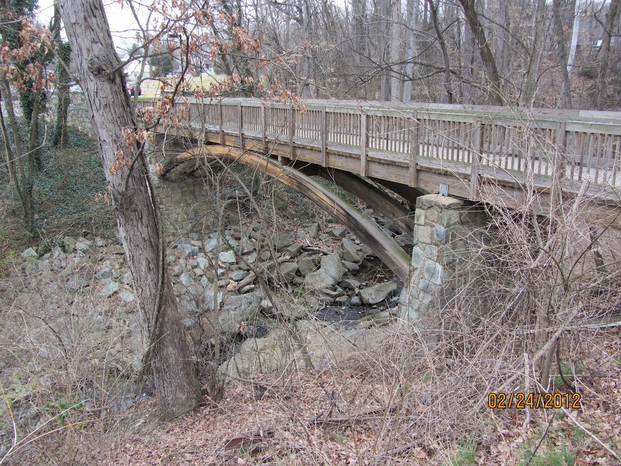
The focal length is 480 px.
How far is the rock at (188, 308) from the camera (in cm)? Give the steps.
Endpoints: (178, 307), (197, 307)
Real size ~ 33.7 cm
Size in pixels = 197 - 178 = 19 px
Distance from the camera = focal length * real size / size in pixels = 480 * 33.7 / 19 = 851.4 cm
